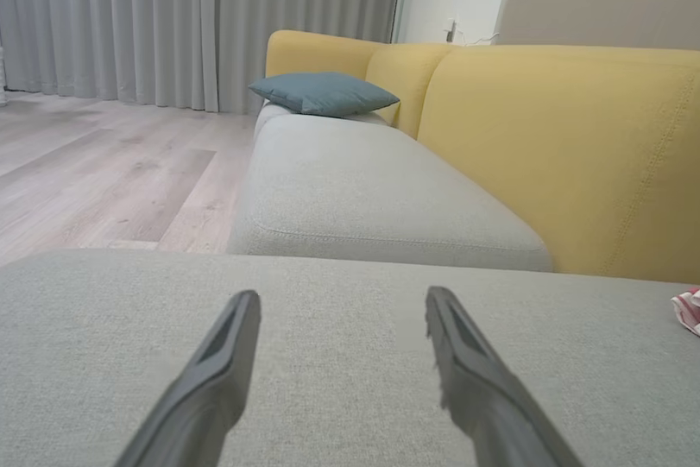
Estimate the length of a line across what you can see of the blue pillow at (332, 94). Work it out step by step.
True size ≈ 57.2 cm
Endpoints: (258, 94), (392, 94)
Size in the image = 392 − 258 = 134 px
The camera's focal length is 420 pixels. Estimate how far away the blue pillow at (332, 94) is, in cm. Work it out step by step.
Depth = focal length × true size / size in the image = 420 × 57.2 / 134 = 179.3 cm
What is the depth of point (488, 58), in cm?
119.0
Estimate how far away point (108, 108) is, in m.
3.071
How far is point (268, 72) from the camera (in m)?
2.749
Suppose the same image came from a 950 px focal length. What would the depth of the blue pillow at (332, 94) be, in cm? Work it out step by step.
Depth = focal length × true size / size in the image = 950 × 57.2 / 134 = 405.5 cm
